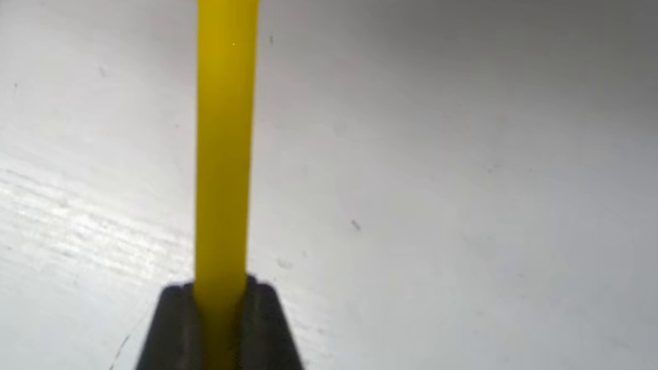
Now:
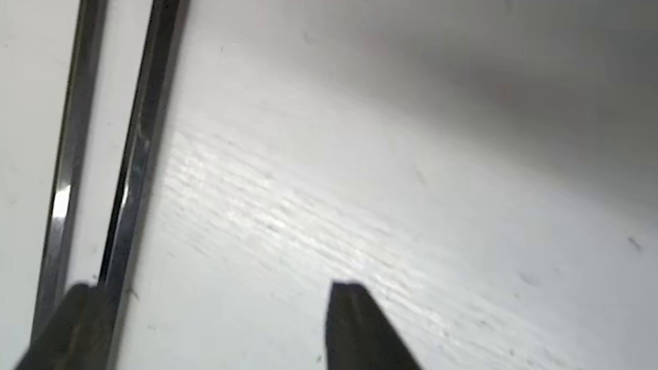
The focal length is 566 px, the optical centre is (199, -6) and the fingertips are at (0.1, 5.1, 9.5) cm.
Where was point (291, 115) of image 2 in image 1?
[86, 146]
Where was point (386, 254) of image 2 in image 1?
[171, 262]
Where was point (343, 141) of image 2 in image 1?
[135, 166]
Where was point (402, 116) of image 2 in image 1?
[187, 140]
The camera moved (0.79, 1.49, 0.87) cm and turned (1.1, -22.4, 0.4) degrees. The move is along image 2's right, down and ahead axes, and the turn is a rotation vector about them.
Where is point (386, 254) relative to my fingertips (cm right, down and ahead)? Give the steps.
Match in image 1: (171, 262)
Lens distortion: small, but non-square pixels can throw off triangulation
Estimated depth ≈ 16.5 cm
Right of the camera ≈ 5.4 cm
Down from the camera ≈ 7.1 cm
From the fingertips = (right, down, depth) − fingertips = (5.4, 7.1, 16.5) − (0.1, 5.1, 9.5) = (5.3, 2.0, 7.0) cm
Would the fingertips close on that exact spot? no
